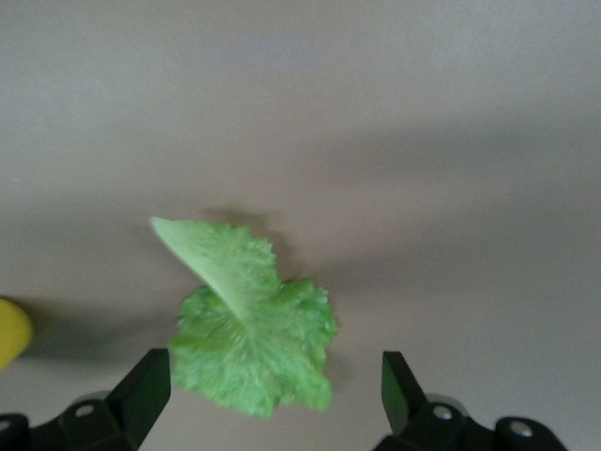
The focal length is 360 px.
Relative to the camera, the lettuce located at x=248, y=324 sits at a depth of 227 millimetres.
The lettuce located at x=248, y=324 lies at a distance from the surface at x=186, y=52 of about 163 millimetres.
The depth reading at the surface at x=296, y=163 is 223 millimetres.
